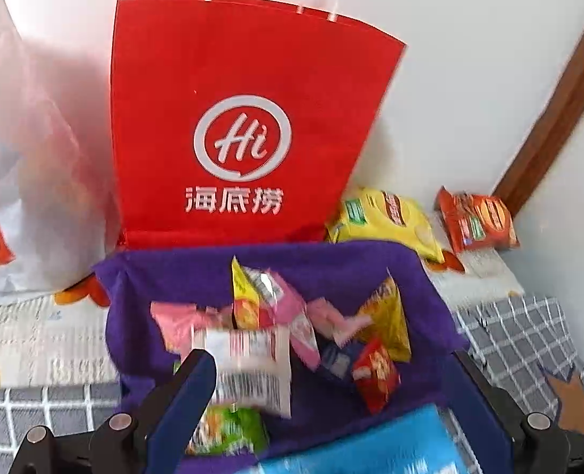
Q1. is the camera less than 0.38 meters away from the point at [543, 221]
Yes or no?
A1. no

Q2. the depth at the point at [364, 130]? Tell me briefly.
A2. Roughly 0.286 meters from the viewpoint.

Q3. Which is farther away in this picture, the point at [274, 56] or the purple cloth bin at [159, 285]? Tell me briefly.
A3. The more distant is the purple cloth bin at [159, 285].

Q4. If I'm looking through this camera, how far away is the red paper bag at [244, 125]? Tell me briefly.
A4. The depth is 0.261 meters.

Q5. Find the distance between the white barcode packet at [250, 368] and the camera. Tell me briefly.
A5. Depth: 0.207 meters.

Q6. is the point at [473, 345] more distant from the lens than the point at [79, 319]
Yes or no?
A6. yes

